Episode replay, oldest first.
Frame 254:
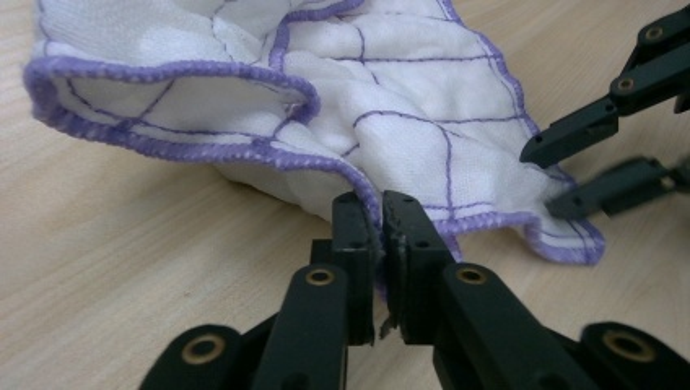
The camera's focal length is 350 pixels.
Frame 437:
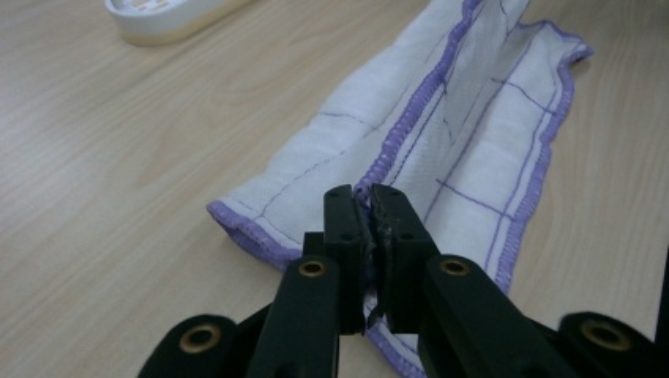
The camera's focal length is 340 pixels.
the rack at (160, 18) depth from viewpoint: 25 cm
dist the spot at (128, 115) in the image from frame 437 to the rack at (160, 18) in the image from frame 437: 9 cm
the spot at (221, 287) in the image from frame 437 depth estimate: 15 cm
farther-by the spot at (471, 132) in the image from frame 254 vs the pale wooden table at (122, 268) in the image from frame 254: 6 cm
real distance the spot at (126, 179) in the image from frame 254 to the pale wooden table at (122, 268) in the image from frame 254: 4 cm
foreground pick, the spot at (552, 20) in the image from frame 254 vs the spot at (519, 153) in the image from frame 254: the spot at (519, 153) in the image from frame 254
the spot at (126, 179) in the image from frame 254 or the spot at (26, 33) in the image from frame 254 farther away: the spot at (26, 33) in the image from frame 254
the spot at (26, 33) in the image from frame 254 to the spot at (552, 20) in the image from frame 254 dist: 32 cm
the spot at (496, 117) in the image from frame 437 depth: 21 cm
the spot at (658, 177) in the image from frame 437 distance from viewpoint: 19 cm
